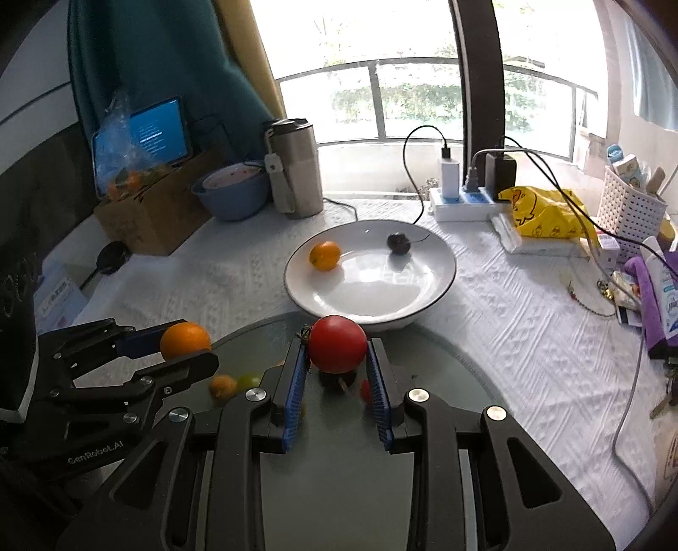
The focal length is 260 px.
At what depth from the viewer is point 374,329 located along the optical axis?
0.676ft

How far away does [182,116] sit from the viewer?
426 mm

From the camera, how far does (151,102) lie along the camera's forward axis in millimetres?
392

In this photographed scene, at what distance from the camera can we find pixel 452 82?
120.6 cm

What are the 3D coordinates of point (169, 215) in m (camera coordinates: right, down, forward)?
(-0.306, -0.115, 0.401)

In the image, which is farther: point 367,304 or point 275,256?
point 275,256

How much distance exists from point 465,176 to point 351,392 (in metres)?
0.454

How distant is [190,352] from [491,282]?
28.7cm

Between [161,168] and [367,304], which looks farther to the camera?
[161,168]

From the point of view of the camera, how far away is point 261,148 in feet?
1.338

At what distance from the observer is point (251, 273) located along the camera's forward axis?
0.337m

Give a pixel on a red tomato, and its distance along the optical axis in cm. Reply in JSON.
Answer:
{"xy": [337, 343], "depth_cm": 11.0}

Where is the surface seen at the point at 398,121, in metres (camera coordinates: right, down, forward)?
(0.438, -1.078, 1.534)

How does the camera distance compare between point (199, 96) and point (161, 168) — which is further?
point (199, 96)

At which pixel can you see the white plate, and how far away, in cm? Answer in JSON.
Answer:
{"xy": [441, 271], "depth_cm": 25.2}

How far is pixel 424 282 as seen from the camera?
0.856ft

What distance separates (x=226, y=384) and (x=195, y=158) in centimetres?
45.8

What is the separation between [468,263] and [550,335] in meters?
0.131

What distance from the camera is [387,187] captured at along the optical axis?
1772 millimetres
